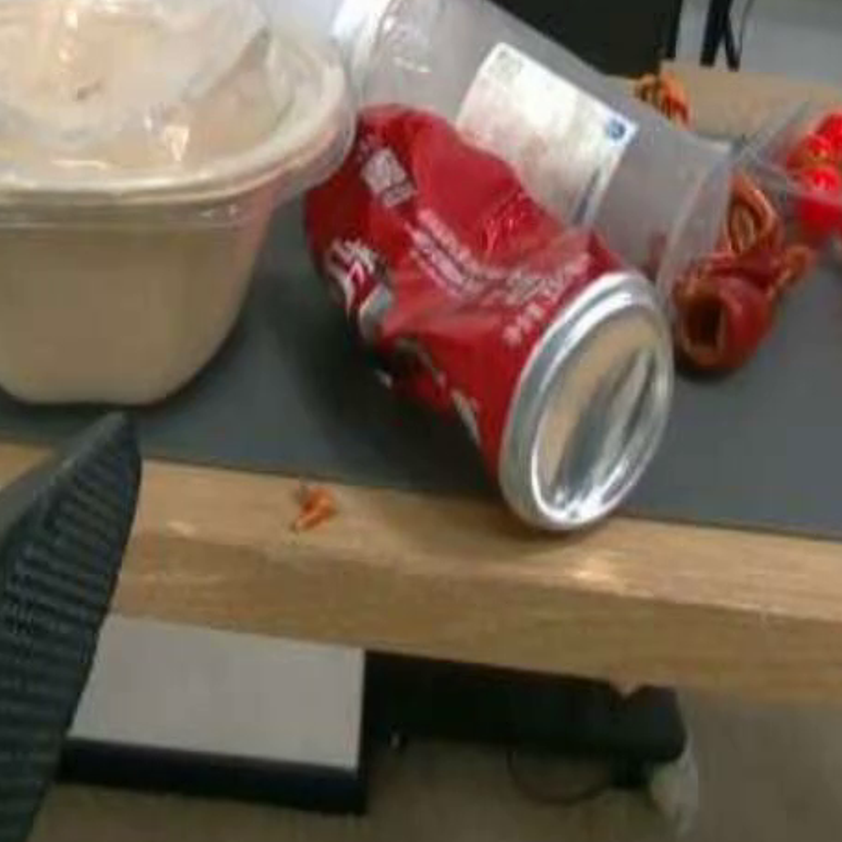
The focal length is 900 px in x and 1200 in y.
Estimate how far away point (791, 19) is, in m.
2.846
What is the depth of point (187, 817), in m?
1.121
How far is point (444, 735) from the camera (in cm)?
123.3
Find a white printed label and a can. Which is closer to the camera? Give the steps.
White printed label: at (564, 141), depth ≈ 31.1 cm
Can: at (497, 311), depth ≈ 22.1 cm
Depths: 22.1 < 31.1
Closer: can
